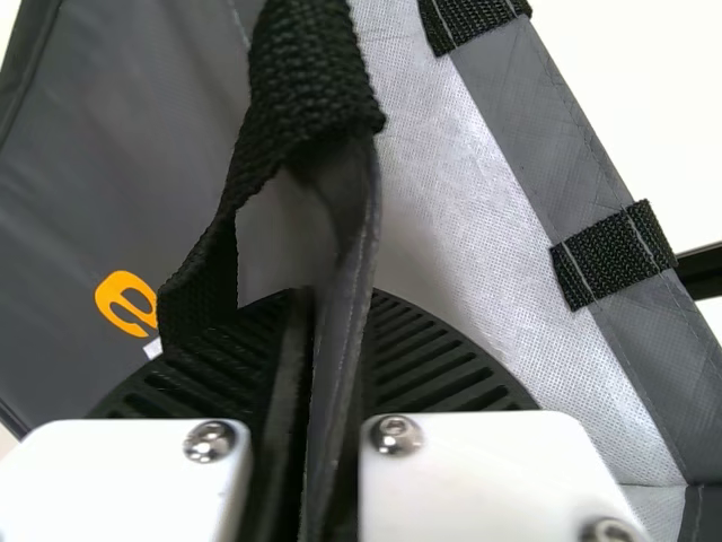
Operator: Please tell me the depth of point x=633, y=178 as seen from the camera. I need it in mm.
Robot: Approximately 395 millimetres.
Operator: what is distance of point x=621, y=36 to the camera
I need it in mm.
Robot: Approximately 370 millimetres.
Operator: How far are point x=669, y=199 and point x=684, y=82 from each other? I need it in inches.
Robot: Approximately 3.6 inches.
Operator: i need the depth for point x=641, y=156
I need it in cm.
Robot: Approximately 38.4 centimetres.
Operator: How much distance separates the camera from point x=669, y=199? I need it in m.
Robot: Approximately 0.375 metres.
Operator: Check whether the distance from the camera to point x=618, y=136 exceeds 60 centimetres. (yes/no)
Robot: No.
